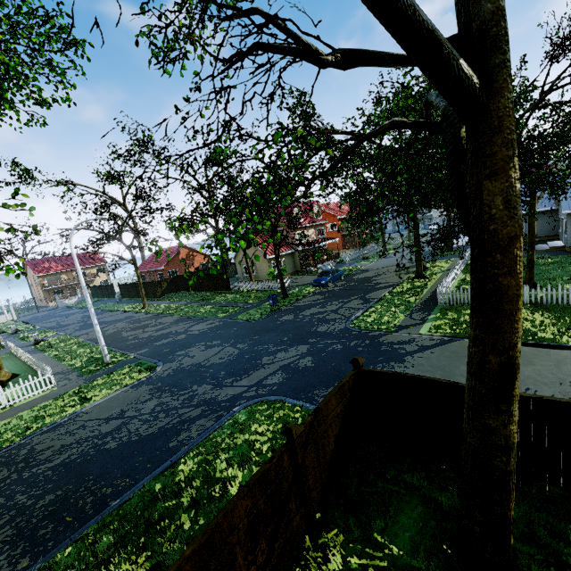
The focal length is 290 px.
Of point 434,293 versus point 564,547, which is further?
point 434,293

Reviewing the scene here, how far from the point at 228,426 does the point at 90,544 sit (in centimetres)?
411

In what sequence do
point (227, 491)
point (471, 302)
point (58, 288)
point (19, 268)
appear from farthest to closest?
point (58, 288), point (19, 268), point (227, 491), point (471, 302)

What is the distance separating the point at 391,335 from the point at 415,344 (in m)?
1.62

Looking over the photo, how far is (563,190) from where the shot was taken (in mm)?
10195

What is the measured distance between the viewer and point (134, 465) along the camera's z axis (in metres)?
8.55

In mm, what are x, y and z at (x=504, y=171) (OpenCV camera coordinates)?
(2580, -1340, 3363)

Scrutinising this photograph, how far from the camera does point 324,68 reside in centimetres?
392

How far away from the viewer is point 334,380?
11.1 metres

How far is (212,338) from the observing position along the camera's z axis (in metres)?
18.9

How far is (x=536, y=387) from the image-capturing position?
8.67 metres

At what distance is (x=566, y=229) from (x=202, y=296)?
3582cm

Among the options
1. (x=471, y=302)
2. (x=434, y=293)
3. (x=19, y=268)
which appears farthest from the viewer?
(x=434, y=293)

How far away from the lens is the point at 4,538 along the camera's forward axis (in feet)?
22.7

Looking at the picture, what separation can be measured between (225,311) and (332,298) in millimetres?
9571

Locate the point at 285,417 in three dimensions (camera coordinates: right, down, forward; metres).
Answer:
(0.01, 4.27, 9.21)

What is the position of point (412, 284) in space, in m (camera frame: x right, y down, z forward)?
(10.28, -0.11, 23.08)

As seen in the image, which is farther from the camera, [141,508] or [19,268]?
[19,268]

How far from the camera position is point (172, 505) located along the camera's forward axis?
264 inches

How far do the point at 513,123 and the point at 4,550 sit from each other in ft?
41.3

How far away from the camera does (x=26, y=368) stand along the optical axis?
19.6 meters

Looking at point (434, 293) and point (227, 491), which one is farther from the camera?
point (434, 293)

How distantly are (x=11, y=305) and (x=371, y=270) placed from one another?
190 ft
